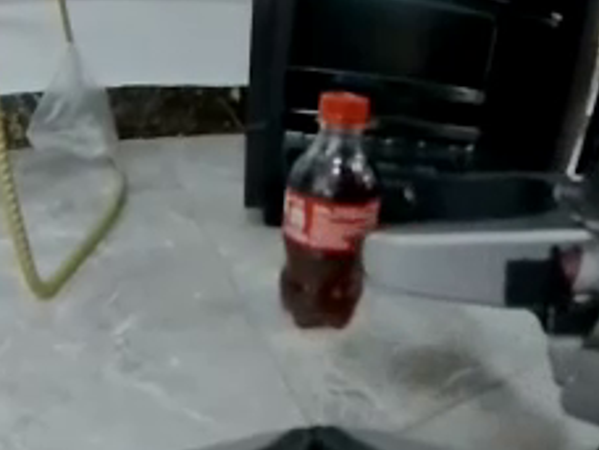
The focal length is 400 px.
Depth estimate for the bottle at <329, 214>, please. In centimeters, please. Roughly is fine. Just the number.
24
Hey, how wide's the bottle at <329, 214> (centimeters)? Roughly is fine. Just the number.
6
